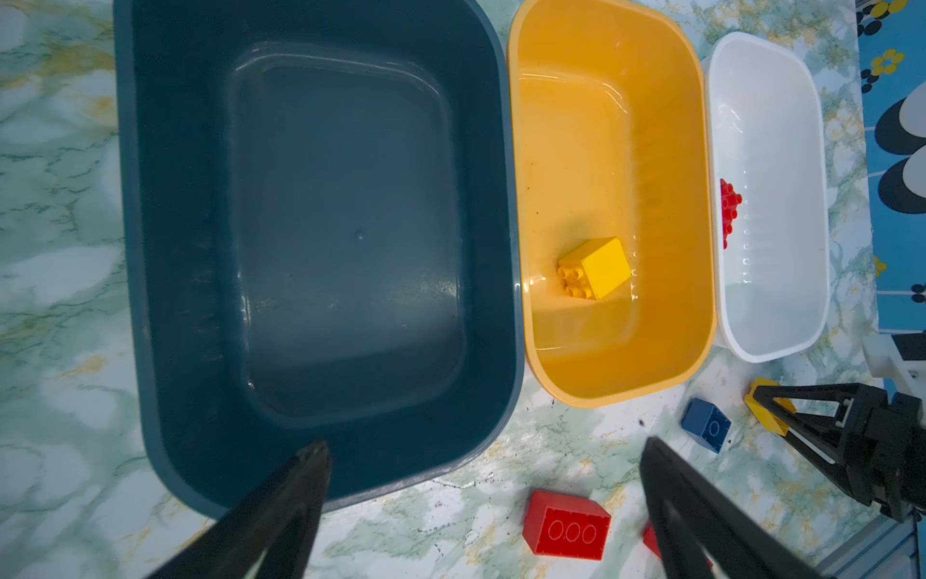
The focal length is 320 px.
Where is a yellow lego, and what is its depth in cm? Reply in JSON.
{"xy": [593, 270], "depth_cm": 23.9}
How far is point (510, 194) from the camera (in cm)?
17.9
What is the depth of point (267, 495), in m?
0.07
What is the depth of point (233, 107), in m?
0.19
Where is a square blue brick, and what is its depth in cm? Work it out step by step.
Pixel: (705, 423)
Opposite edges: (685, 413), (726, 434)
Size in the image = sqrt((726 - 685)**2 + (434 - 413)**2) = 46 px
Physical size ~ 4.2 cm
Distance from the camera = focal length * physical size / size in the image = 320 * 4.2 / 46 = 29.2 cm
